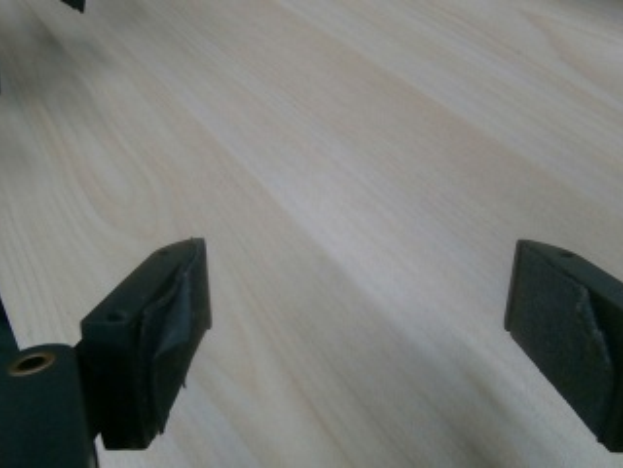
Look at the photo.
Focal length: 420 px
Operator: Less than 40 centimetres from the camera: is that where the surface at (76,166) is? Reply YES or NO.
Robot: YES.
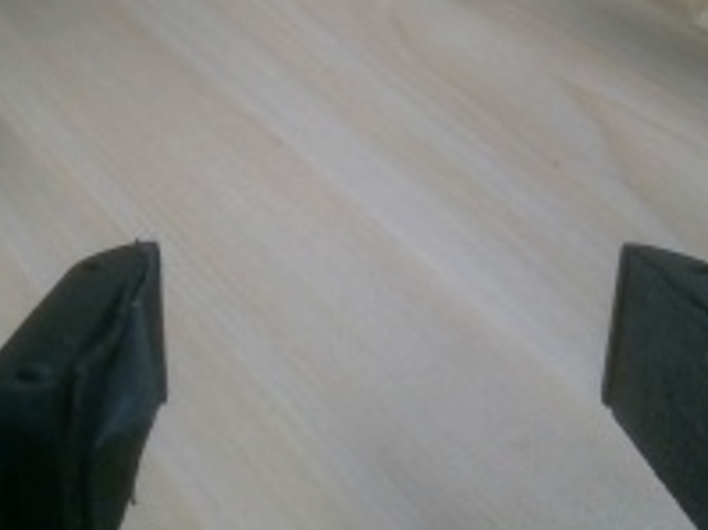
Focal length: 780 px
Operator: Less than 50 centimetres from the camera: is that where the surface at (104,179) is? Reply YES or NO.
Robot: YES.
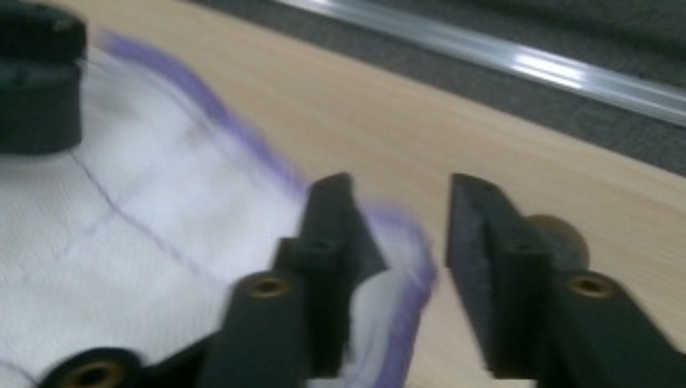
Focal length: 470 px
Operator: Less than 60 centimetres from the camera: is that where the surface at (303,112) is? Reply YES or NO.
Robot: YES.
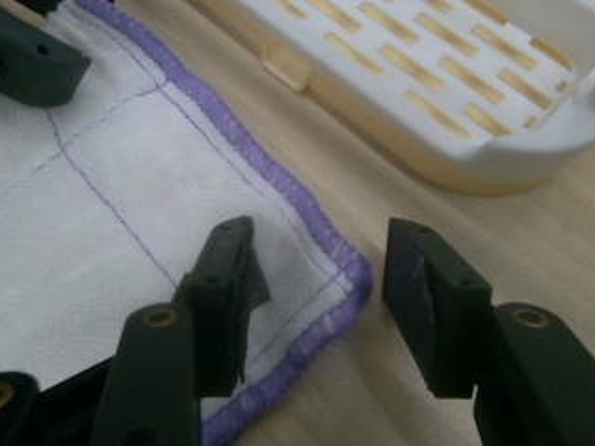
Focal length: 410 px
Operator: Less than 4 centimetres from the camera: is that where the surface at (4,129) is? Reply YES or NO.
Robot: NO.
